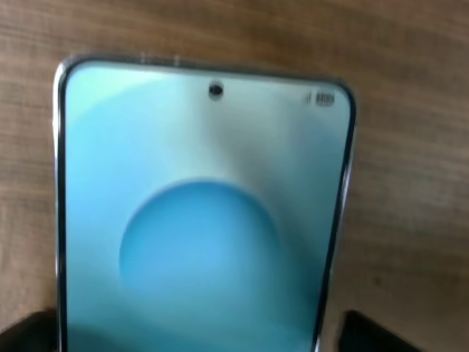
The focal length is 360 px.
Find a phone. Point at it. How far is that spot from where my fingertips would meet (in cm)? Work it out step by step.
Where the fingertips would meet: at (194, 330), depth ≈ 9.5 cm
Phone: at (203, 150), depth ≈ 8.2 cm
Ahead = object depth - fingertip depth = 8.2 - 9.5 = -1.3 cm
Right of the fingertips ≈ 0.2 cm
Down from the fingertips ≈ -4.5 cm
Straight-line distance = √(ahead² + right² + down²) = √((-1.3)² + 0.2² + (-4.5)²) = 4.7 cm
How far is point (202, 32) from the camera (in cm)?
8.8
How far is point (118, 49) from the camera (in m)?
0.087
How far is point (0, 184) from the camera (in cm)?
9.0
